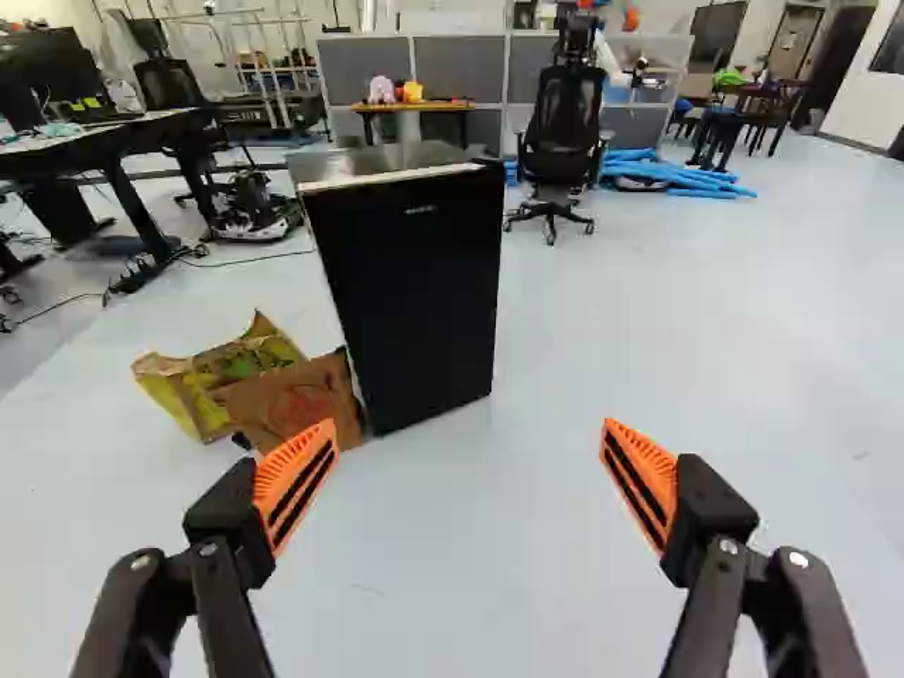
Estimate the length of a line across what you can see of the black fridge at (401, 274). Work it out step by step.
Real span ≈ 43.8 cm
Edges: (332, 296), (499, 243)
Span in pixels = √((499 − 332)² + (296 − 243)²) = 175 px
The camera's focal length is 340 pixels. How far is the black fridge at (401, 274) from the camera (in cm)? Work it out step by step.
Distance from the camera = focal length × real span / span in pixels = 340 × 43.8 / 175 = 85.1 cm
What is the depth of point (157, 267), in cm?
201.4
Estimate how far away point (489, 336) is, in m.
1.073
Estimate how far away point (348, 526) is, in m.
0.922
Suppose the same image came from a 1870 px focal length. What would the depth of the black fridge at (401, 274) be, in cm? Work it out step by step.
Distance from the camera = focal length × real span / span in pixels = 1870 × 43.8 / 175 = 468.0 cm
